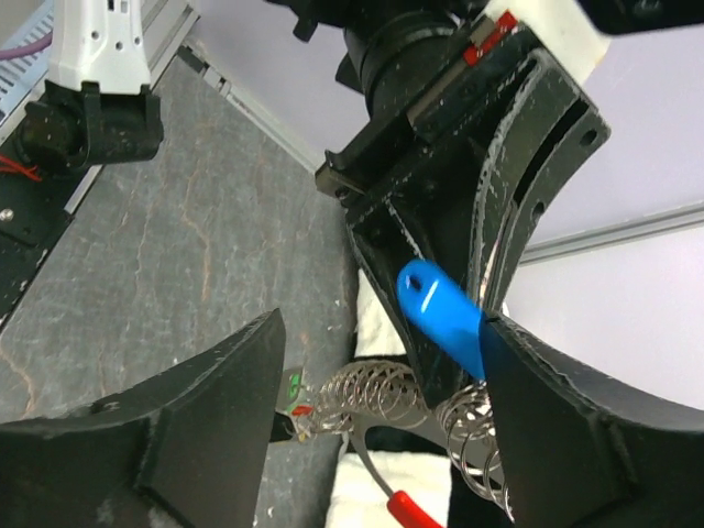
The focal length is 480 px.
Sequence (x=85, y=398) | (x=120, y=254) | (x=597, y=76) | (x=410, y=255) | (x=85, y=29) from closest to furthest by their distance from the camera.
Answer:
1. (x=410, y=255)
2. (x=85, y=29)
3. (x=85, y=398)
4. (x=120, y=254)
5. (x=597, y=76)

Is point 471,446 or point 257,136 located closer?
point 471,446

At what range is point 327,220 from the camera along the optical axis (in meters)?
0.80

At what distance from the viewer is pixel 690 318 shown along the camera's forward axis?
730 millimetres

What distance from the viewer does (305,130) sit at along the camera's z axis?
833 millimetres

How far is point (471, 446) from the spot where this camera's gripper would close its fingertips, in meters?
0.06

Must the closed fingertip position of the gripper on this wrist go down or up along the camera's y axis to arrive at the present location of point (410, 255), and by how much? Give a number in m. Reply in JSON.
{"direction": "up", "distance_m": 0.021}

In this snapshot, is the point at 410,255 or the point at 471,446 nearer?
the point at 471,446

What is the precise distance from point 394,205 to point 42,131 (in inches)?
14.73

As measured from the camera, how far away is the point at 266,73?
75.3 cm

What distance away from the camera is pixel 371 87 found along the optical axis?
215 mm

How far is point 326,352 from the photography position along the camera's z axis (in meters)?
0.73

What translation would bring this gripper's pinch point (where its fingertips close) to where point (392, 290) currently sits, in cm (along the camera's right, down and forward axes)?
(0.7, -0.7, 3.7)

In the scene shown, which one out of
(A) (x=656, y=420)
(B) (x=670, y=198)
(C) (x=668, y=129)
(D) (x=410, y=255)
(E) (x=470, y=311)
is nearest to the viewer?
(A) (x=656, y=420)

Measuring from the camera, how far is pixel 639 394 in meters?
0.08

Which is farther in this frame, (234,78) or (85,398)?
(234,78)

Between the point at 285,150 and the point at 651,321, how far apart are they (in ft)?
2.21

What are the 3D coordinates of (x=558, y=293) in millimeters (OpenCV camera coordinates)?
(407, 57, 907)

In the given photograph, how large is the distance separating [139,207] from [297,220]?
0.24 metres

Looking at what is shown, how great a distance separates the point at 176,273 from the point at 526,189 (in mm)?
493

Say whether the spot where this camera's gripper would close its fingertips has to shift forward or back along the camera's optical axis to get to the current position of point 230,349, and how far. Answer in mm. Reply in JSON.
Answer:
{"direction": "back", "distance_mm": 39}

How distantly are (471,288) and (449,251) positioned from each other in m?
0.02

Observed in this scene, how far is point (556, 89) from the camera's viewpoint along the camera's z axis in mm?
153

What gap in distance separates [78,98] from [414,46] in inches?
12.24

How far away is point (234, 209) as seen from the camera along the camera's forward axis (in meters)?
0.67

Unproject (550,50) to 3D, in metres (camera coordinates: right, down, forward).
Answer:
(0.072, -0.078, 0.167)

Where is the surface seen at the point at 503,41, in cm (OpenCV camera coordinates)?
(4.9, -7.2, 15.0)
